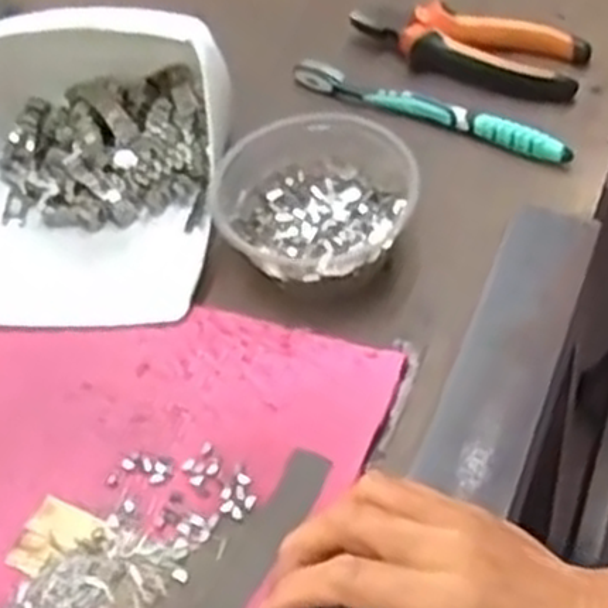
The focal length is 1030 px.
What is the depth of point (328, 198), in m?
0.524
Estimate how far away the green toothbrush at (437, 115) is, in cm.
62.9
